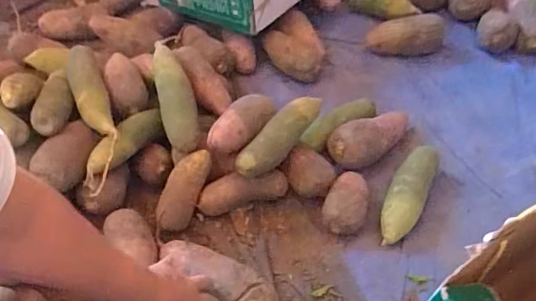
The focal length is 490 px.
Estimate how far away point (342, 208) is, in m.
0.798
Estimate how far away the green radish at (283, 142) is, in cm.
83.2
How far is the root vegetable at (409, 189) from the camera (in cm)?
83.4
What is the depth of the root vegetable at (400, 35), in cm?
102.9
